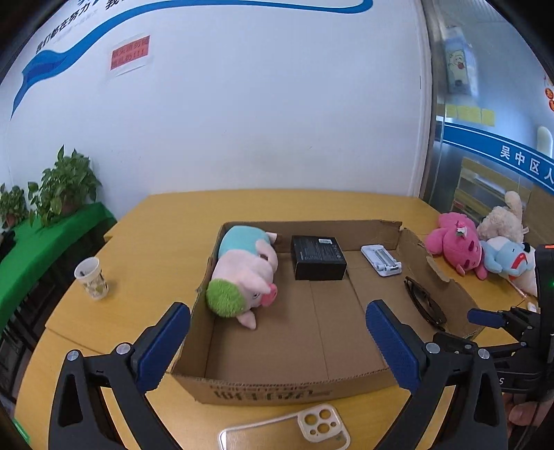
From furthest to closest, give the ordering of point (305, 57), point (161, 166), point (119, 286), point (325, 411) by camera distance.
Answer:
1. point (161, 166)
2. point (305, 57)
3. point (119, 286)
4. point (325, 411)

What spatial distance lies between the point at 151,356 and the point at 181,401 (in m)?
0.23

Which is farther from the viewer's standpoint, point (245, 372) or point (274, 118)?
point (274, 118)

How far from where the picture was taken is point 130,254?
47.3 cm

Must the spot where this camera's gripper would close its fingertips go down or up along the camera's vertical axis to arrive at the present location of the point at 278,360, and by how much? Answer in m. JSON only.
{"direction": "down", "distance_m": 0.135}

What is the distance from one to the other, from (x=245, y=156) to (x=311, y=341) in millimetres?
764

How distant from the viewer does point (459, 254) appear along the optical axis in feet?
1.32

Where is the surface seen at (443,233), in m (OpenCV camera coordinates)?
(0.495, -0.018, 0.494)

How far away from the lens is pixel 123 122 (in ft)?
2.23

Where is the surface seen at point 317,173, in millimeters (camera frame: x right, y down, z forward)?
(178, -292, 895)

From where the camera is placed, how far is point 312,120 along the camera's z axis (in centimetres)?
77.2

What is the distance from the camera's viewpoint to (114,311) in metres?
0.31

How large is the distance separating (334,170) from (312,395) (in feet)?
2.88

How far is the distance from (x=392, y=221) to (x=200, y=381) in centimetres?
51.2

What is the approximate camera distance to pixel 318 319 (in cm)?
33.3

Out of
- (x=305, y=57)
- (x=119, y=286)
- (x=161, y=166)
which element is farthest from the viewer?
(x=161, y=166)

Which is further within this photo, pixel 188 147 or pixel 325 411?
pixel 188 147

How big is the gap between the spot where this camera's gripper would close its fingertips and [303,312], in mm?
236

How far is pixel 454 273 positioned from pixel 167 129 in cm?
115.4

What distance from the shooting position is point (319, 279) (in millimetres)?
412

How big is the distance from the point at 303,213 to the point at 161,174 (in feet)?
2.20

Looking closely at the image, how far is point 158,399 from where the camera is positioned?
0.19 metres

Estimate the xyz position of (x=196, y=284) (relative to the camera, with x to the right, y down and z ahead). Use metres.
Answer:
(-0.162, 0.090, 0.399)

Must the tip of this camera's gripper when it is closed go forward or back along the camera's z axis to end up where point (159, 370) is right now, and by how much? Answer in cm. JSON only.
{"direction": "back", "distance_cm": 6.2}

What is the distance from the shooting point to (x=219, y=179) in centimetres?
88.2

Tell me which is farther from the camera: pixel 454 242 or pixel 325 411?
pixel 454 242

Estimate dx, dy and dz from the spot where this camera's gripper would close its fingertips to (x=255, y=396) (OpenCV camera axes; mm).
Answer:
(-24, 135, 53)
